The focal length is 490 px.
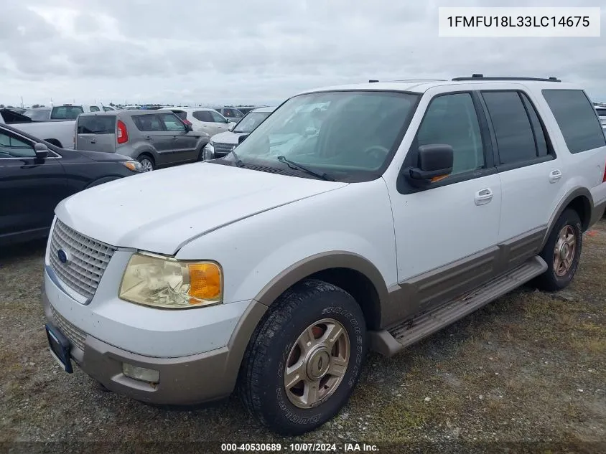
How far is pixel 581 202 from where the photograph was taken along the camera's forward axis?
15.1ft

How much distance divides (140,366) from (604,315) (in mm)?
3786

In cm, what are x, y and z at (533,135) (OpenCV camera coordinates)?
(189, -75, 401)

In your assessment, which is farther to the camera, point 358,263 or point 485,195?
point 485,195

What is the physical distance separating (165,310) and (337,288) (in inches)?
36.0

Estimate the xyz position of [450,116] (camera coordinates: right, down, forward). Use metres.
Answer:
(1.01, -0.76, 3.36)

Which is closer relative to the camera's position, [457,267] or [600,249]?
[457,267]

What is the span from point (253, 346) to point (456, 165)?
1878 millimetres

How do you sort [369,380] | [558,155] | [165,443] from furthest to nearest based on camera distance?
[558,155] > [369,380] > [165,443]

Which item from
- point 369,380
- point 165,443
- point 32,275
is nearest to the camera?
point 165,443

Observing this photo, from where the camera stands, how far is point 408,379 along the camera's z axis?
3.17 metres

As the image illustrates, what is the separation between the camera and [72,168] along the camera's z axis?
5811mm

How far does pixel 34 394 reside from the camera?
2.98 meters

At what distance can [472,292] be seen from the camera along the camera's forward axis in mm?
3657

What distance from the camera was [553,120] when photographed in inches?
166

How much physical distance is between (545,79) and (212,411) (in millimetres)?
4080

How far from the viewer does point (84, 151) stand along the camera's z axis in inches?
242

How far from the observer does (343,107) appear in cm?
345

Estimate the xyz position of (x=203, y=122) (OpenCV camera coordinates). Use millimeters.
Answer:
(-3298, -3478, 16252)

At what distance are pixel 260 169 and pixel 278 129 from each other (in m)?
0.65

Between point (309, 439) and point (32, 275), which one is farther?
point (32, 275)

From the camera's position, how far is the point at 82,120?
36.3ft

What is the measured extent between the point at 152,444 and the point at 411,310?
1.67 meters
